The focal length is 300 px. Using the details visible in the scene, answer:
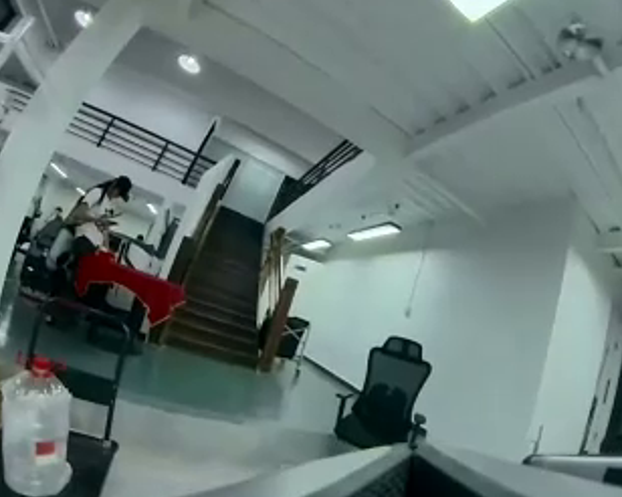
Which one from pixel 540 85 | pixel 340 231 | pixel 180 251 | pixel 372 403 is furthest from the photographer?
pixel 340 231

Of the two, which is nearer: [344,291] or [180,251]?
[180,251]

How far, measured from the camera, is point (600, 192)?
72.36 inches

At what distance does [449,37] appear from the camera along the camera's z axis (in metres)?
1.529

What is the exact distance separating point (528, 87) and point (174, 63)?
771.8 centimetres

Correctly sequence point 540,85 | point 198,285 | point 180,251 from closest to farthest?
point 540,85
point 180,251
point 198,285

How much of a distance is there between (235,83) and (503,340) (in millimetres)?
7452

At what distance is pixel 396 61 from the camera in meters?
1.896

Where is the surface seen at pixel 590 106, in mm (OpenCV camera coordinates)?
(1613, -986, 1313)

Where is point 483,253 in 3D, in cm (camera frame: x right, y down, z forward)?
(175.7, 1.2, 281.6)

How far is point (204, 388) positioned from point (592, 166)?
12.201 ft

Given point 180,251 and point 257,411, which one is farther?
point 180,251

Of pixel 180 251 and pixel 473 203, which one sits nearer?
pixel 473 203

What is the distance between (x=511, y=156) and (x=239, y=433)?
299.4 cm

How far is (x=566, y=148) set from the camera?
5.608ft

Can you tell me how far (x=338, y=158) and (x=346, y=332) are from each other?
2889 millimetres

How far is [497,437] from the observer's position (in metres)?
1.830

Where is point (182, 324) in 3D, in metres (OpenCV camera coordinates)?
(-1.708, 0.936, 4.035)

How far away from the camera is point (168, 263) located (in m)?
3.680

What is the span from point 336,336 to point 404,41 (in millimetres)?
4346

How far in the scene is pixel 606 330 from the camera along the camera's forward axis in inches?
88.36

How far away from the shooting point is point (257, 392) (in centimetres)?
292.2

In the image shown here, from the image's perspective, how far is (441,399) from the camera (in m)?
2.545
